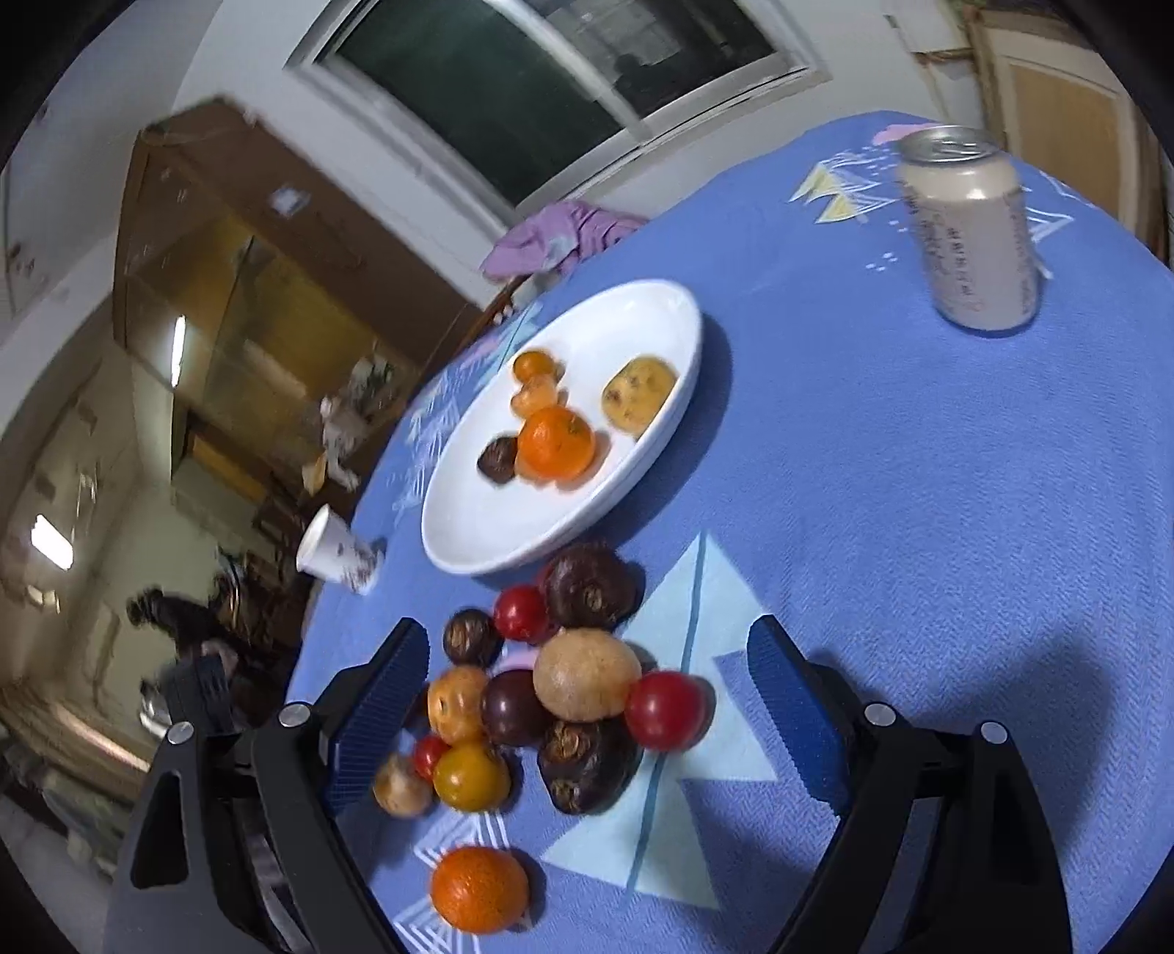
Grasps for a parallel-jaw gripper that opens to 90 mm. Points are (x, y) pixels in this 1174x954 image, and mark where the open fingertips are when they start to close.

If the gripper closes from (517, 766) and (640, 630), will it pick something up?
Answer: Yes

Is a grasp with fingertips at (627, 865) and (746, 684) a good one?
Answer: No

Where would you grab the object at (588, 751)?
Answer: [[561, 822], [620, 633]]

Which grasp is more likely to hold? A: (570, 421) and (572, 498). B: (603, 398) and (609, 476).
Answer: A

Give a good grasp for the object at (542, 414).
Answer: [[523, 505], [595, 404]]

